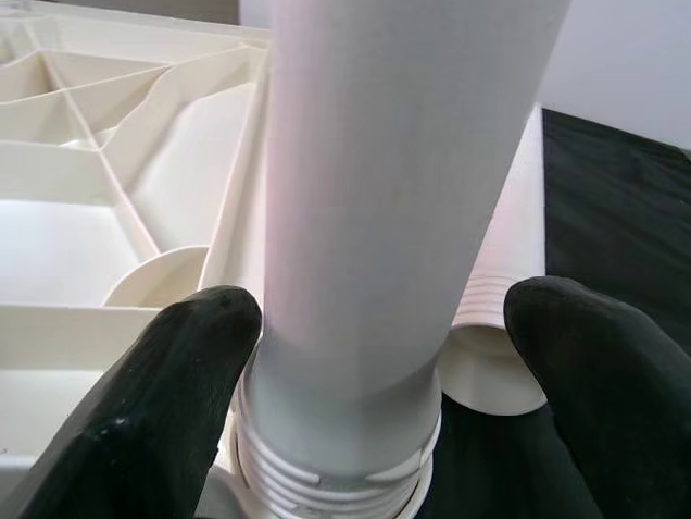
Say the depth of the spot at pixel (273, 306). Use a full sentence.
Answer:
The distance from the camera to the spot at pixel (273, 306) is 71 millimeters.
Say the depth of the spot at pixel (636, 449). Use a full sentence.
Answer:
The distance from the camera to the spot at pixel (636, 449) is 61 millimeters.
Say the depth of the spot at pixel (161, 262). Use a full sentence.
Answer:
The distance from the camera to the spot at pixel (161, 262) is 145 millimeters.
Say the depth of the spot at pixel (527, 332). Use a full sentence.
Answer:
The distance from the camera to the spot at pixel (527, 332) is 90 millimeters.
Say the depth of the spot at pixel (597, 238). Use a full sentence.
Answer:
The distance from the camera to the spot at pixel (597, 238) is 253 millimeters.
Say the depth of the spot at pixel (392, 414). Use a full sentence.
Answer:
The distance from the camera to the spot at pixel (392, 414) is 76 millimeters.
